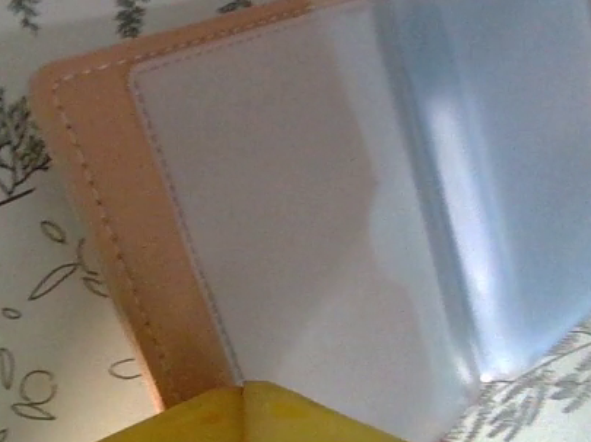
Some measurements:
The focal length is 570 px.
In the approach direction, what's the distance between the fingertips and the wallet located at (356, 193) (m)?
About 0.039 meters.
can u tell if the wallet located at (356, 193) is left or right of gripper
Right.
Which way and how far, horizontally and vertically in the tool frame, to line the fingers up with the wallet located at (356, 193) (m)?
Right 0.024 meters, up 0.022 meters.
